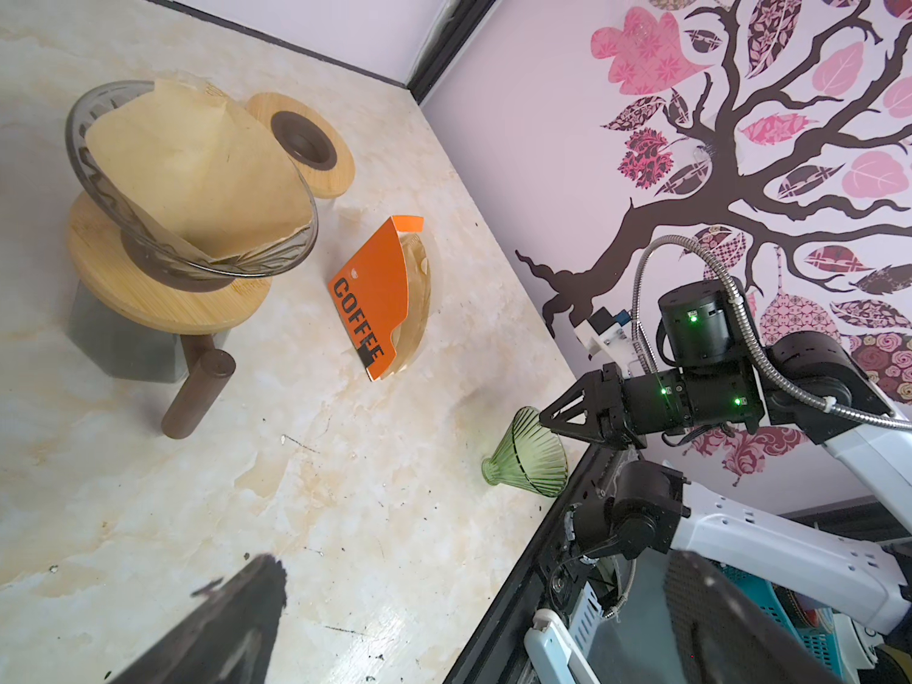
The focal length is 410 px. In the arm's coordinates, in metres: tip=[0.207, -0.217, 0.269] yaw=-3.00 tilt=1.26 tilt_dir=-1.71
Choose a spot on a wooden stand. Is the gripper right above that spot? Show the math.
Wooden stand: at (167, 303)
Going straight down, the gripper lands at: (188, 662)
Error right in the image ≈ -0.090 m
Error up in the image ≈ 0.140 m
Image right, in the arm's axes = (cos(yaw), sin(yaw)) = (cos(-3.00), sin(-3.00)) = (-0.990, -0.141)
Image up, in the arm's axes = (-sin(yaw), cos(yaw)) = (0.141, -0.990)
Move = error right × image right + error up × image up = -0.090 × (-0.990, -0.141) + 0.140 × (0.141, -0.990) = (0.109, -0.126) m
Goal = tip + move = (0.207, -0.217) + (0.109, -0.126) = (0.316, -0.343) m
Distance to move = √(0.109² + (-0.126)²) = 0.167 m
Lined up (within 0.02 m)? 0.167 ≥ 0.02, so no
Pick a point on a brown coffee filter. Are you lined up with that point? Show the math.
Brown coffee filter: at (199, 170)
Going straight down, the gripper lands at: (188, 662)
Error right in the image ≈ -0.106 m, ignoring height (the point only appears right of the landing spot because of the viewpoint)
Error up in the image ≈ 0.201 m
Image right, in the arm's axes = (cos(yaw), sin(yaw)) = (cos(-3.00), sin(-3.00)) = (-0.990, -0.141)
Image up, in the arm's axes = (-sin(yaw), cos(yaw)) = (0.141, -0.990)
Move = error right × image right + error up × image up = -0.106 × (-0.990, -0.141) + 0.201 × (0.141, -0.990) = (0.133, -0.184) m
Goal = tip + move = (0.207, -0.217) + (0.133, -0.184) = (0.340, -0.401) m
Distance to move = √(0.133² + (-0.184)²) = 0.227 m
Lined up (within 0.02 m)? 0.227 ≥ 0.02, so no
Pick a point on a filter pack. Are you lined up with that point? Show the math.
Filter pack: at (375, 297)
Going straight down, the gripper lands at: (188, 662)
Error right in the image ≈ 0.047 m
Error up in the image ≈ 0.276 m
Image right, in the arm's axes = (cos(yaw), sin(yaw)) = (cos(-3.00), sin(-3.00)) = (-0.990, -0.141)
Image up, in the arm's axes = (-sin(yaw), cos(yaw)) = (0.141, -0.990)
Move = error right × image right + error up × image up = 0.047 × (-0.990, -0.141) + 0.276 × (0.141, -0.990) = (-0.008, -0.280) m
Goal = tip + move = (0.207, -0.217) + (-0.008, -0.280) = (0.199, -0.497) m
Distance to move = √((-0.008)² + (-0.280)²) = 0.280 m
Lined up (within 0.02 m)? 0.280 ≥ 0.02, so no
